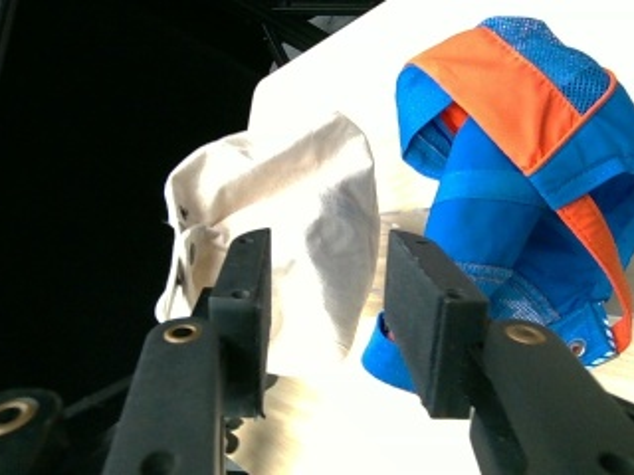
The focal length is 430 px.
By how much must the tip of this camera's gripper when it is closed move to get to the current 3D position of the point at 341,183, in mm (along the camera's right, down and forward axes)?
(13, -40, 158)

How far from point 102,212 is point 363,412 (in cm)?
102.9

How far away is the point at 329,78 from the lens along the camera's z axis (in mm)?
584

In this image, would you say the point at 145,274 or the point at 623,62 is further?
the point at 145,274

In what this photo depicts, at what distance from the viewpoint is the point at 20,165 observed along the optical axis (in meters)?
1.043

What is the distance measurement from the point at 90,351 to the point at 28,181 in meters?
0.490

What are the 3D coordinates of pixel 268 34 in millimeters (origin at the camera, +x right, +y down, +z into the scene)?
(-174, -722, 1517)

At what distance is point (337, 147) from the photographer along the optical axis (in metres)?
0.292

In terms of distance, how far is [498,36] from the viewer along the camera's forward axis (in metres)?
0.211

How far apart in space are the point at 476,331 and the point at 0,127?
1.271 m

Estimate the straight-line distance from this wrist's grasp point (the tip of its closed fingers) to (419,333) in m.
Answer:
0.035

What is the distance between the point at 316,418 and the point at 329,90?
0.412 metres

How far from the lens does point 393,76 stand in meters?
0.488

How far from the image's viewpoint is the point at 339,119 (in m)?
0.294

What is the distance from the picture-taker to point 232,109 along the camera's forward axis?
1480 millimetres

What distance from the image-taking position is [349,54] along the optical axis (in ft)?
1.829

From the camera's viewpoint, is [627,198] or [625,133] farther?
[627,198]

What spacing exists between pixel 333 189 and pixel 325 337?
0.096m

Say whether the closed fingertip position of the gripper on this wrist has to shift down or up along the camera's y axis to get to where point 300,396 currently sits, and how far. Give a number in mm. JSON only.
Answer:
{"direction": "down", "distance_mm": 181}

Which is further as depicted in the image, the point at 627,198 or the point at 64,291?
the point at 64,291

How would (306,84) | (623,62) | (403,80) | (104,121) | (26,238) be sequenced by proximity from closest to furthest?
1. (403,80)
2. (623,62)
3. (306,84)
4. (26,238)
5. (104,121)

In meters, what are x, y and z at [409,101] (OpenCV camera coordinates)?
(0.050, -0.075, 0.240)

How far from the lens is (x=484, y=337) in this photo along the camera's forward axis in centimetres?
7.6

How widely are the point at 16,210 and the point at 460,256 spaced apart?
3.884 feet

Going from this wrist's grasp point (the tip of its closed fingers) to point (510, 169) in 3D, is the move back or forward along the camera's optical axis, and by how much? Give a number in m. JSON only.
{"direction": "forward", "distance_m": 0.082}

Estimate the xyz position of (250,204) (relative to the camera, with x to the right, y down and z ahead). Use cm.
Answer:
(-4.3, -2.1, 27.3)

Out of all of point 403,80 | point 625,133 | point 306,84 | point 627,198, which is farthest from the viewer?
point 306,84
